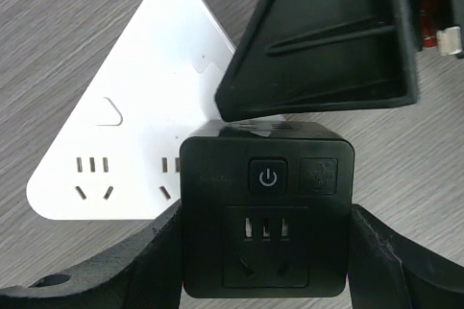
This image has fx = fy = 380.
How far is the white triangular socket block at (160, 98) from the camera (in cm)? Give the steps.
Actual size ≈ 11.8 cm
Edges: (85, 219), (212, 16)
Apparent size = √((212 − 85)² + (219 − 16)²) = 239 px
Depth = focal length × actual size ÷ apparent size = 380 × 11.8 ÷ 239 = 18.8 cm
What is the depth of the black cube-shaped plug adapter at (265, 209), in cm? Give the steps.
Actual size ≈ 5.6 cm
Edges: (182, 209), (350, 209)
Apparent size = 350 − 182 = 168 px
Depth = focal length × actual size ÷ apparent size = 380 × 5.6 ÷ 168 = 12.7 cm
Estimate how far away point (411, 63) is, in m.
0.12
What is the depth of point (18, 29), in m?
0.23
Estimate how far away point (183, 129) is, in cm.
18.6
